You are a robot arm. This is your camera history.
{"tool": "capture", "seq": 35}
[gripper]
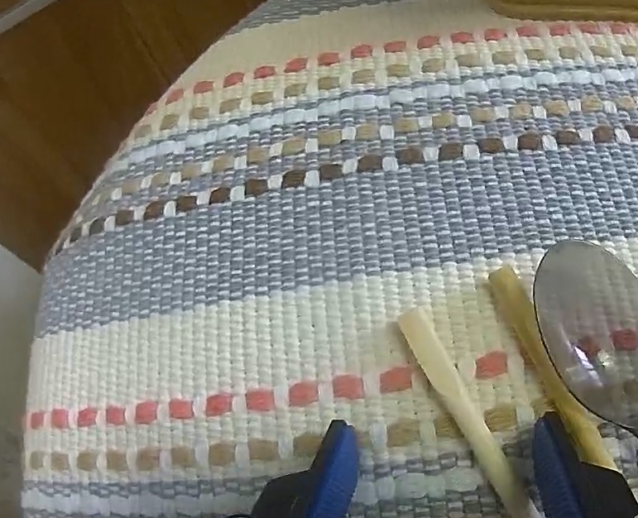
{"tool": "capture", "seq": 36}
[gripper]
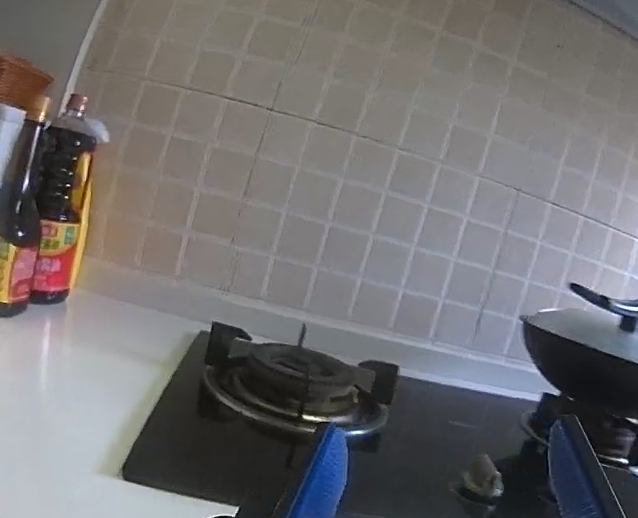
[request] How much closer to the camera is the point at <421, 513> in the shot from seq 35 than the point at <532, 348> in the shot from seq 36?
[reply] 51.2cm.
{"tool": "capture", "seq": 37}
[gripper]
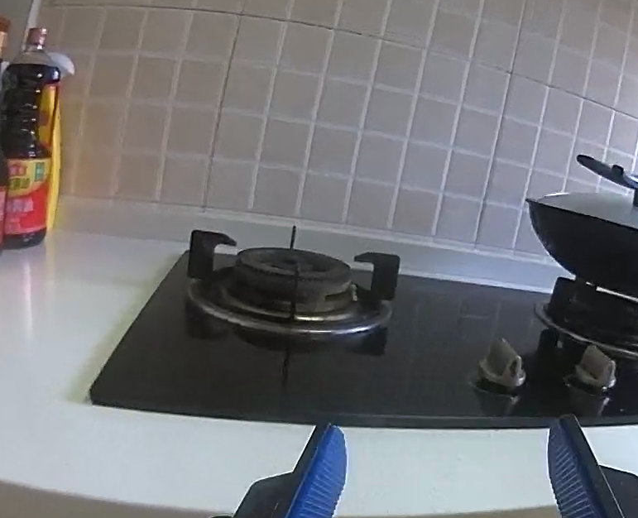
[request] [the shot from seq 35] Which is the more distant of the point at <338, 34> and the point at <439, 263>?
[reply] The point at <338, 34>.
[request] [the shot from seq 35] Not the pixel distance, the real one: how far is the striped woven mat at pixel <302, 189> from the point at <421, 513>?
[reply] 10.1cm.
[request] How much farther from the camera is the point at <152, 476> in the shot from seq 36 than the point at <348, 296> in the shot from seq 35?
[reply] 19.8cm.
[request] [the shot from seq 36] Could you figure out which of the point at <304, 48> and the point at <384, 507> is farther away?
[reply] The point at <304, 48>.
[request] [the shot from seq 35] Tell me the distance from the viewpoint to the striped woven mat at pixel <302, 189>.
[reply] 15.9cm.
